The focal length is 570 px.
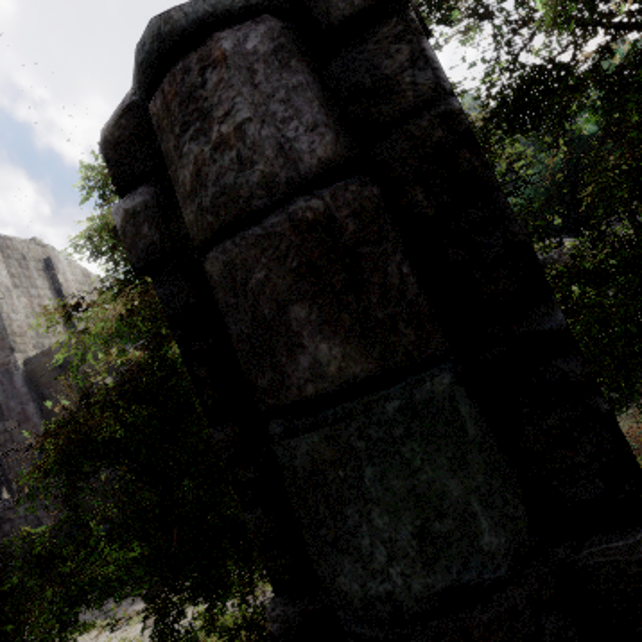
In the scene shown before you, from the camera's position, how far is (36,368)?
21.4 meters

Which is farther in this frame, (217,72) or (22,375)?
(22,375)

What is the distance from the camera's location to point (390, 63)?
72.3 inches

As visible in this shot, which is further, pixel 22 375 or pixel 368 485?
pixel 22 375

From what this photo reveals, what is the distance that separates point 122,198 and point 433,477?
1.56 meters

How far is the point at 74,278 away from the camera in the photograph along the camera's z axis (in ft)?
94.3

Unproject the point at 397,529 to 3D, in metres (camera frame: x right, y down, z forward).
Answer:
(0.20, 0.57, 1.64)

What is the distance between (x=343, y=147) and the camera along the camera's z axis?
182 cm

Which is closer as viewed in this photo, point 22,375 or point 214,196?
point 214,196

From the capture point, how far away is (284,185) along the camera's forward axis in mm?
1703

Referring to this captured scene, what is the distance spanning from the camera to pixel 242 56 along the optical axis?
68.8 inches

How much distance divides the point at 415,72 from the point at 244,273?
829mm

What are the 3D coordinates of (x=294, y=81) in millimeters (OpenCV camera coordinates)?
(-85, -761, 1780)

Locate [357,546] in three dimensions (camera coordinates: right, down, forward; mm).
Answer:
(96, 637, 1703)

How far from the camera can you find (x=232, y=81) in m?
1.73

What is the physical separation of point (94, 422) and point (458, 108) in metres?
4.29

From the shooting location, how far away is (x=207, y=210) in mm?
1793

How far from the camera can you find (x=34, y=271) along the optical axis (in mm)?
25289

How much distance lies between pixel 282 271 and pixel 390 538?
80cm

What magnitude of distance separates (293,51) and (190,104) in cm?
37

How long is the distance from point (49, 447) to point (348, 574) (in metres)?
4.17
